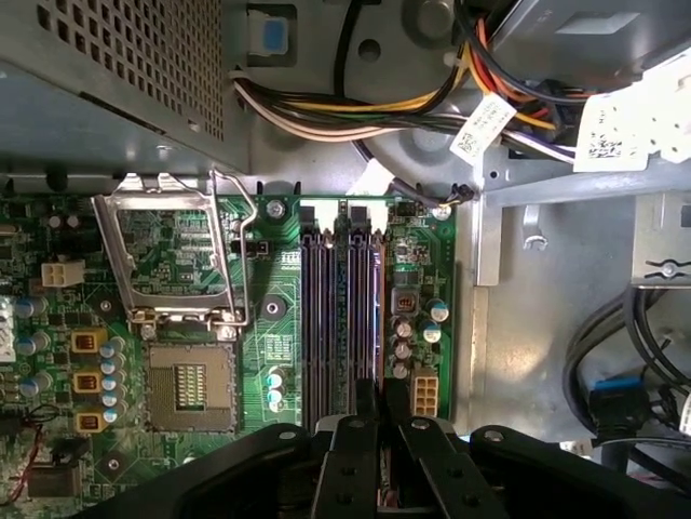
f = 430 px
Input: Report the depth value at point <387, 448>.
Output: Depth: 12.4 centimeters.
Input: How far does the camera sit from point <131, 247>?
Output: About 18.8 centimeters.
Input: Depth estimate for point <280, 242>, please.
Output: Depth: 18.7 centimeters.
Input: Work out which of point <245, 265> and point <504, 490> is closer to the camera.
Output: Point <504, 490> is closest.
Input: Could you check if point <441, 204> is closer to the camera than 10 centimeters?
Output: nope
Input: Does point <126, 87> lie beyond 4 centimeters of the camera?
Output: yep
